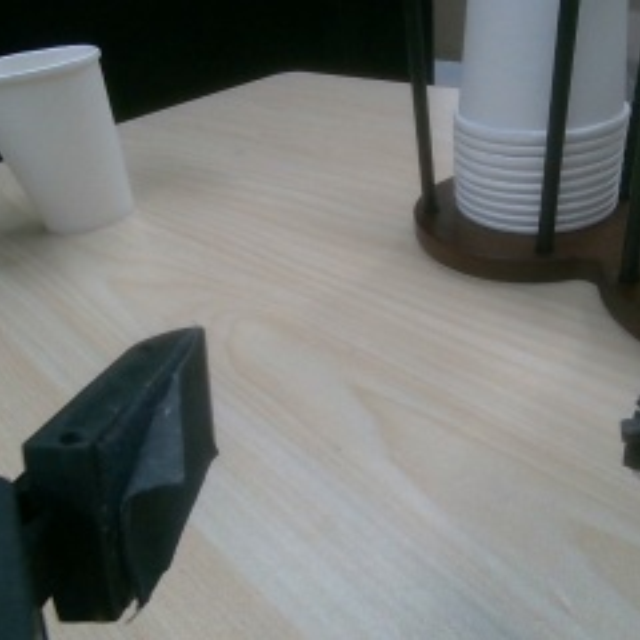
(1) gripper aperture needed for the lone cup? Report lengths in cm. A rough figure will do.
Solution: 6 cm
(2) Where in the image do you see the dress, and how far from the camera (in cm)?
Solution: I'd need a view that shows the dress, and this one doesn't.
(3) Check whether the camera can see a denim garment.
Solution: no
